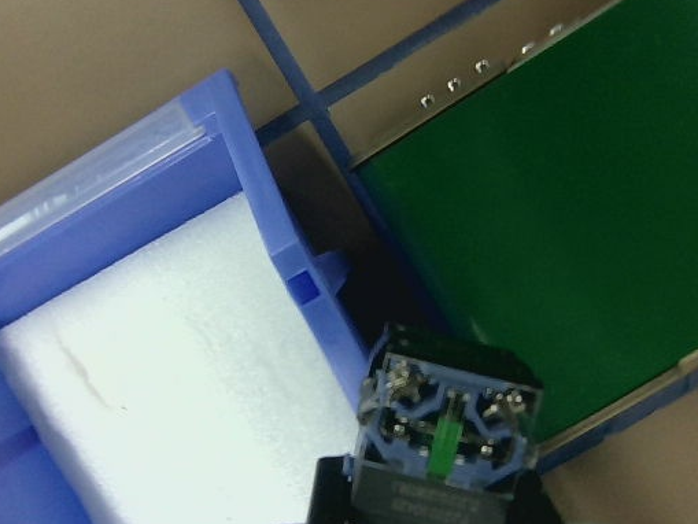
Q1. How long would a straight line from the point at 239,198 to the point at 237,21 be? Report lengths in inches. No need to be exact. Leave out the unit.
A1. 4

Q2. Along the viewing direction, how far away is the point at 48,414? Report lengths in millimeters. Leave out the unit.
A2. 339

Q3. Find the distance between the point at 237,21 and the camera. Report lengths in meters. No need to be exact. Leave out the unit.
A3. 0.35

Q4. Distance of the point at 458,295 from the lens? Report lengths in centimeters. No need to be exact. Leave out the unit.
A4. 28

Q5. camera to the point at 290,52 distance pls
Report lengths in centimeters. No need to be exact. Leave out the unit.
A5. 35

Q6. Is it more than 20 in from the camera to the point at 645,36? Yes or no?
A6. no

